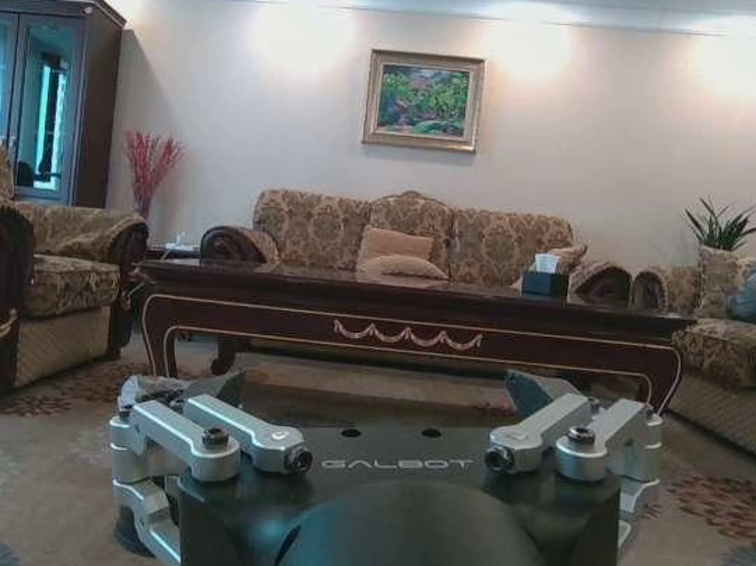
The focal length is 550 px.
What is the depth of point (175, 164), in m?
3.909
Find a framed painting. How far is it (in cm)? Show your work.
Pixel: (424, 98)
Opposite edges: (368, 96), (479, 105)
Size in the image = sqrt((479 - 368)^2 + (105 - 96)^2) = 111 px
Real size: about 77.6 cm
Depth = focal length * real size / size in the image = 550 * 77.6 / 111 = 384.5 cm
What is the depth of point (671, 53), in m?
3.727
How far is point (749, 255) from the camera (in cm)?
363.8
